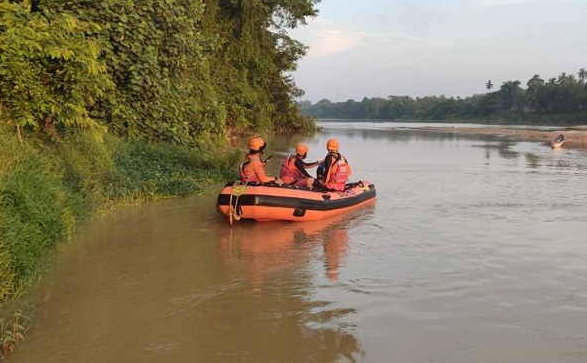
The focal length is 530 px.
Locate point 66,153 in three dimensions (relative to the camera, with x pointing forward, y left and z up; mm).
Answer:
(8513, 3711, 458)

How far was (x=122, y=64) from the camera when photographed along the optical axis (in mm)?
10415

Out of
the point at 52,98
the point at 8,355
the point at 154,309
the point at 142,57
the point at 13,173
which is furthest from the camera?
the point at 142,57

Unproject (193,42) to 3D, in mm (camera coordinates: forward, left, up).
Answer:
(11765, 2260, 3140)

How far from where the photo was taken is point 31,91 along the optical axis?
23.1ft

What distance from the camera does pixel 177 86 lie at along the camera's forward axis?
1192 cm

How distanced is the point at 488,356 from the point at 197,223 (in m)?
5.65

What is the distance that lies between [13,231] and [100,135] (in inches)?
131

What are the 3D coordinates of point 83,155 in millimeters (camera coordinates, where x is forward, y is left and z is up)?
(8993, 3624, 449)

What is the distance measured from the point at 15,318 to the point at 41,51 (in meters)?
4.00

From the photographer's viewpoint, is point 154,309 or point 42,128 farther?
point 42,128

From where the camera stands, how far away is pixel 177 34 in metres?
11.3

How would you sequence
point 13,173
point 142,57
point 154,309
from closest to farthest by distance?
point 154,309 → point 13,173 → point 142,57

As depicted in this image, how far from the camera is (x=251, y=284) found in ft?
19.3

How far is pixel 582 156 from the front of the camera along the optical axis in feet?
81.6

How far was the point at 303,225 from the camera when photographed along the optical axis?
8.98m

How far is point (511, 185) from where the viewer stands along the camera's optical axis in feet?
48.4

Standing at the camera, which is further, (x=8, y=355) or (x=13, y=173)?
(x=13, y=173)

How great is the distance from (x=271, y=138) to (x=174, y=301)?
2720 cm

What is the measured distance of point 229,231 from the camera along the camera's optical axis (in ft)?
27.6

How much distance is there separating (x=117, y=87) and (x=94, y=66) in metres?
3.80

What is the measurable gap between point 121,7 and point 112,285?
6420mm

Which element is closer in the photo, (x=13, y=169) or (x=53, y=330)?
(x=53, y=330)
